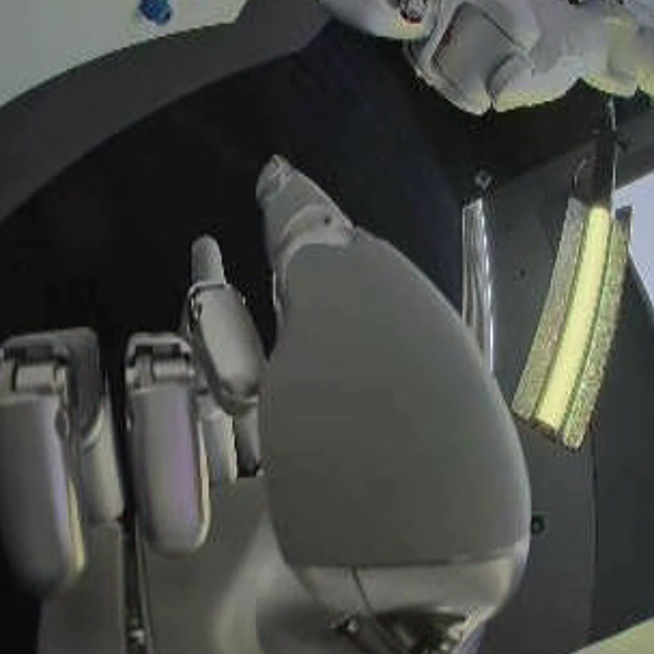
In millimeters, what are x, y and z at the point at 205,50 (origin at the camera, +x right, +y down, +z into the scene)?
(-152, -295, 292)

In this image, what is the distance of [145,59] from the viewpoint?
204mm

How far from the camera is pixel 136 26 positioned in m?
0.151

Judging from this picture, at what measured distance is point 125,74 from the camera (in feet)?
0.643

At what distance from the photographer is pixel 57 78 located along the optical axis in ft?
0.396

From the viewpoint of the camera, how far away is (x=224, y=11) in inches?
9.40

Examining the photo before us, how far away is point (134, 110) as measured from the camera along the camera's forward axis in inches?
10.43

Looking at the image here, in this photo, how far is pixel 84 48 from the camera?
0.122 m

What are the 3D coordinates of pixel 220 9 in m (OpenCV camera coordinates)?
(-0.106, -0.279, 0.228)

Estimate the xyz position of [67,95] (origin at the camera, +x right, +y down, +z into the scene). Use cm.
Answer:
(-20.8, -15.3, 14.5)

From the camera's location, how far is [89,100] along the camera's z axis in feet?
0.576

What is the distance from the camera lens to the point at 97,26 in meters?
0.117
